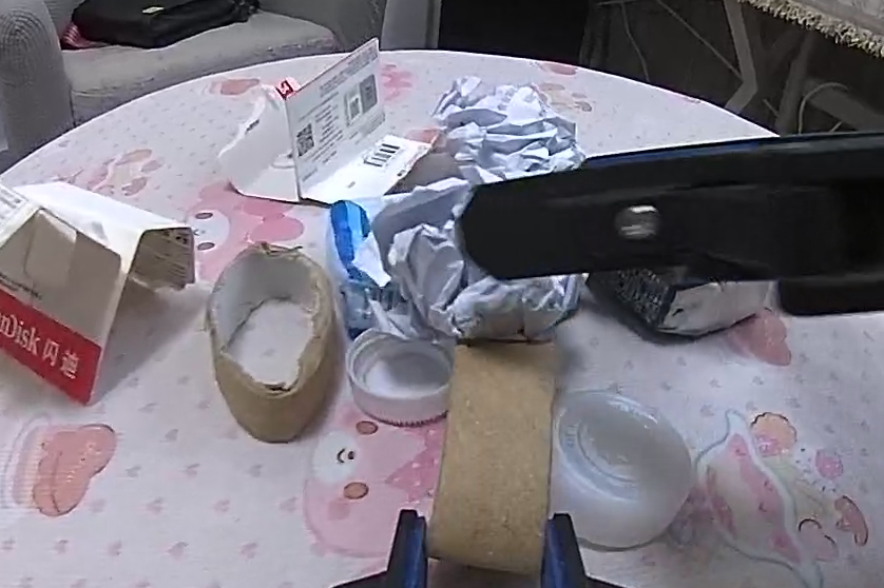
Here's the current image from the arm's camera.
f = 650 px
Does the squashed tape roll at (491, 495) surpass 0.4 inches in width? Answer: yes
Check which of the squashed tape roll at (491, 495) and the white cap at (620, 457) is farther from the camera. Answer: the white cap
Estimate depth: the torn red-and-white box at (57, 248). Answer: 159 millimeters
